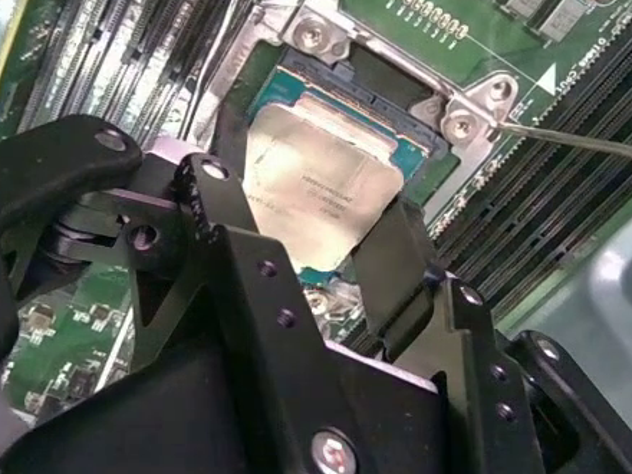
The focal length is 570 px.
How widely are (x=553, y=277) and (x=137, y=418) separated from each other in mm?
158

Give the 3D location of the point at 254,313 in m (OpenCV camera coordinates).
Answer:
(-0.008, 0.010, 0.078)

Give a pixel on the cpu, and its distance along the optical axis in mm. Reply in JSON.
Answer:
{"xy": [321, 174], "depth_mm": 150}

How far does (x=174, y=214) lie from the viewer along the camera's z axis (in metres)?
0.107

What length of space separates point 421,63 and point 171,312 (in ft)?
0.301

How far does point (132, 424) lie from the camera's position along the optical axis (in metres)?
0.064

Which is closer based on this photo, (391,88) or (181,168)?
(181,168)

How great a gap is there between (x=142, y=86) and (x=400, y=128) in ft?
0.224

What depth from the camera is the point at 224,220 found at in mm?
101

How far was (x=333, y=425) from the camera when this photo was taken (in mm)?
68

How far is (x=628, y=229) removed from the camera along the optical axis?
0.181m

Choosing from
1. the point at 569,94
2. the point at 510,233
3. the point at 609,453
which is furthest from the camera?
the point at 510,233

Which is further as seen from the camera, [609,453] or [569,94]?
[569,94]

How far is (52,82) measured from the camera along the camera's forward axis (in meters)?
0.140

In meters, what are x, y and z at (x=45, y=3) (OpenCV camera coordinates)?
(-0.057, -0.049, 0.113)

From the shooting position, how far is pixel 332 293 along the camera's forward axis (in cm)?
18.3

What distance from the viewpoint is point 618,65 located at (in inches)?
5.91

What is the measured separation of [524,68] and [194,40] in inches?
3.37
